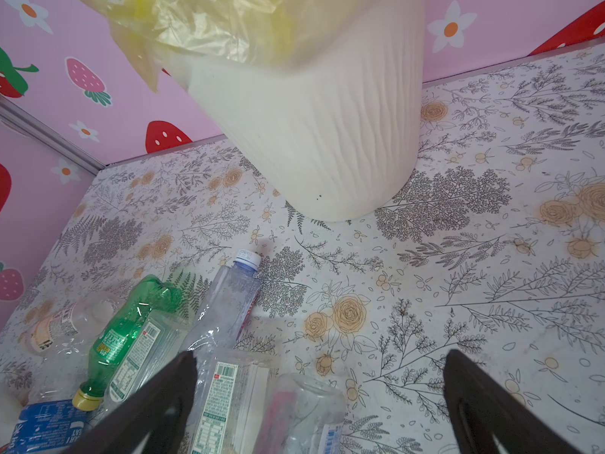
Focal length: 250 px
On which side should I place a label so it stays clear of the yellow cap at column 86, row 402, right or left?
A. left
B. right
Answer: B
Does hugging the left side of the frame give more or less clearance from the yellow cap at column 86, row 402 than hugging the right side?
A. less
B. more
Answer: A
